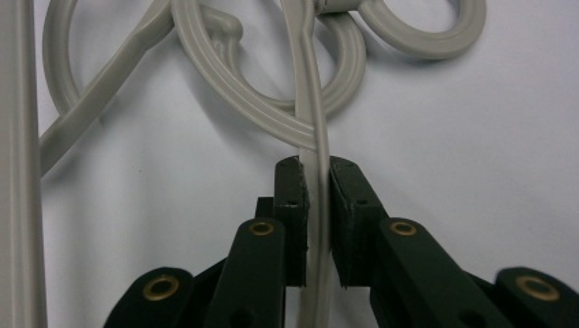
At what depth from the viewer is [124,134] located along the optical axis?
121mm

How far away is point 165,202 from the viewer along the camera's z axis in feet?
0.366

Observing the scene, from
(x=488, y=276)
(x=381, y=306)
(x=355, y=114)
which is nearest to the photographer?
(x=381, y=306)

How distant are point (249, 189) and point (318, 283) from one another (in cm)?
4.3

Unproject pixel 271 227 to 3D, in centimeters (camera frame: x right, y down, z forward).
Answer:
(-0.4, 1.5, 7.0)

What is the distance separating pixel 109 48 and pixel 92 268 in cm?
9.6

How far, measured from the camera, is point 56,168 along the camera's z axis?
0.117 metres

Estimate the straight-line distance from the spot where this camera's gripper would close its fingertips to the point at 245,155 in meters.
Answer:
0.029

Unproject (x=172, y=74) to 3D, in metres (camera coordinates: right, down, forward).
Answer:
(-0.051, -0.040, 0.130)

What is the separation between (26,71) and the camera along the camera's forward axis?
80 millimetres

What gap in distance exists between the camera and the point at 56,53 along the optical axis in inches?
4.04

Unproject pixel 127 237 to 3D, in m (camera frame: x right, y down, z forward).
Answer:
(-0.059, 0.026, 0.108)

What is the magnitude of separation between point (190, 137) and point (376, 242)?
8.3cm

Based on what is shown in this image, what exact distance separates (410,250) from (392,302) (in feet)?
0.040

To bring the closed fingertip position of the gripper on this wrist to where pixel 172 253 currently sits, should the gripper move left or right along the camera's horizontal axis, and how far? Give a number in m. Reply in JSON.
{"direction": "left", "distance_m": 0.050}

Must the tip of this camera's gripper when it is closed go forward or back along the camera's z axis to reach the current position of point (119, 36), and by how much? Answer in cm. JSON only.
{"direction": "forward", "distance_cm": 2.5}

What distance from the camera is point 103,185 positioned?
0.114 meters

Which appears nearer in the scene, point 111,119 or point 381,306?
point 381,306

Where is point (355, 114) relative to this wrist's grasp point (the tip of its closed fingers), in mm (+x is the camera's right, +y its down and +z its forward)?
(18, -29, 8)

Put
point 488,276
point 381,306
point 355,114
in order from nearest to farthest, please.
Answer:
point 381,306, point 488,276, point 355,114

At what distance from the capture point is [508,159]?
0.366ft

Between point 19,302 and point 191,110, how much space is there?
0.081 metres

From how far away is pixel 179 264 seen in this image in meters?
0.104

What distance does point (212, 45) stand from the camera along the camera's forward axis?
98 mm

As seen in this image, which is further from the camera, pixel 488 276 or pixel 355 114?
pixel 355 114

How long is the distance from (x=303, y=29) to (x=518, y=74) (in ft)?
0.304
